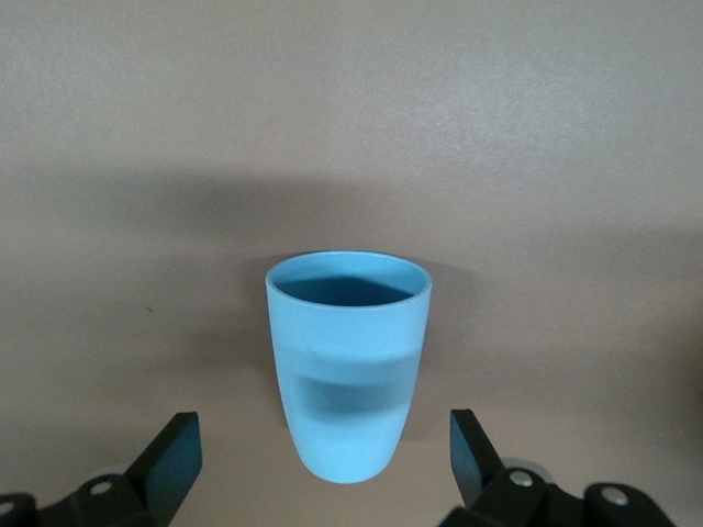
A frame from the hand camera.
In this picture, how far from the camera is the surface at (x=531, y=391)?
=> About 25.3 centimeters.
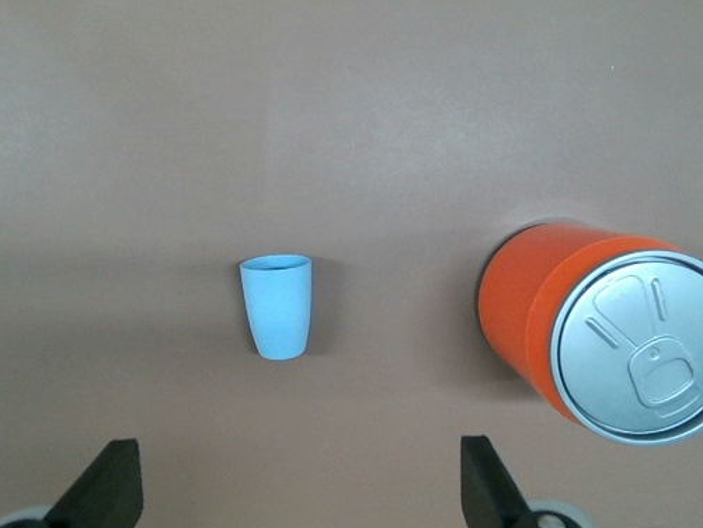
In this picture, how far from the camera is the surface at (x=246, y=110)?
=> About 61.4 centimeters.
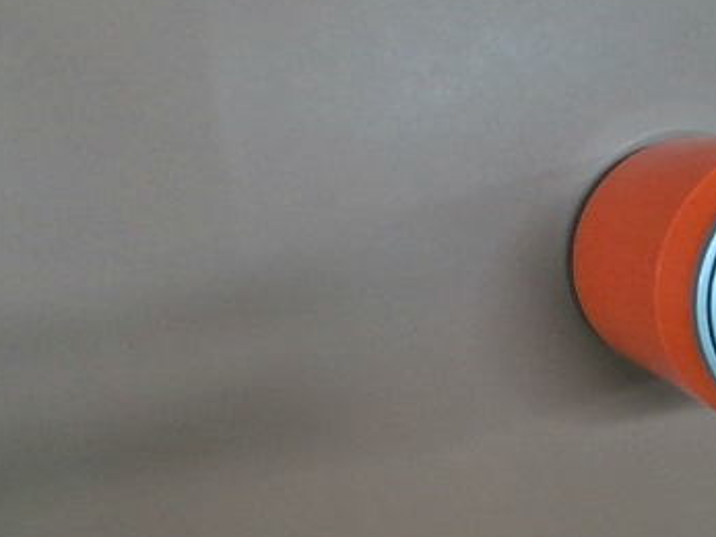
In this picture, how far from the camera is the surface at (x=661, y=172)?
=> About 52.4 centimeters.
